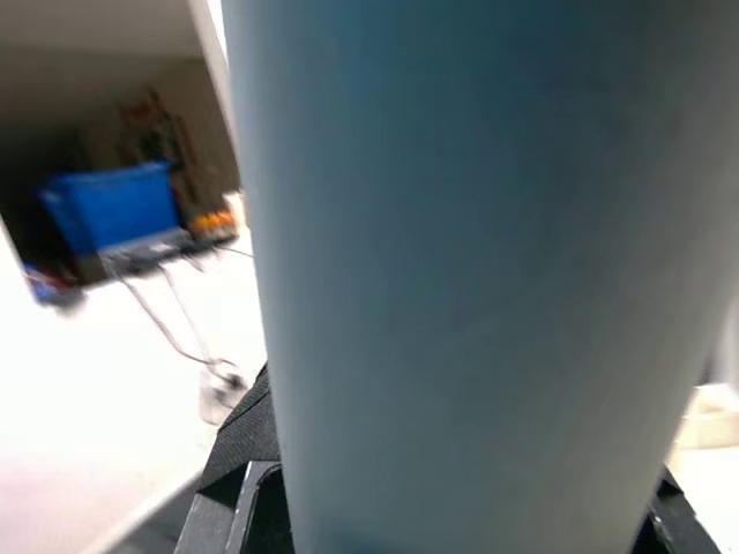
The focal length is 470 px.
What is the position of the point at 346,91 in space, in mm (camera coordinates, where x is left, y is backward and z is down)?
(2, -48, -18)

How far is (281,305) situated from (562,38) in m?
0.044

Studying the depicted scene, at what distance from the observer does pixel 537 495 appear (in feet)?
0.198

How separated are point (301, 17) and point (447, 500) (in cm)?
6.1

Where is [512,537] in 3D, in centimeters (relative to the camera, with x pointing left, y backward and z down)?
(-1.9, -6.4, 3.6)

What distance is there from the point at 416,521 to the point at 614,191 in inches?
1.98

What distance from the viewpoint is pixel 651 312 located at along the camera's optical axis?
0.051 meters

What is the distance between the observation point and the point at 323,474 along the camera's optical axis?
6.7cm

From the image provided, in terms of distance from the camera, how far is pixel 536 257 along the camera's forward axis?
4.8cm

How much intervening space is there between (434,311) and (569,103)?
2.5 centimetres

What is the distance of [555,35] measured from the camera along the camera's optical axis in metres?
0.045

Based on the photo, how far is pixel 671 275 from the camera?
0.165ft

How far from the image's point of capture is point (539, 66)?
4.5 centimetres

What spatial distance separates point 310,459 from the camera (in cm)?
6.8

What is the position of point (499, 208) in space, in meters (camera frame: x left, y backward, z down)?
(-0.013, -0.046, -0.006)

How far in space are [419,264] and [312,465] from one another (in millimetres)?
37

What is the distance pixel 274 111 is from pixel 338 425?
0.040 metres

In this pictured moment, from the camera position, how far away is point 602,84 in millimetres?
45
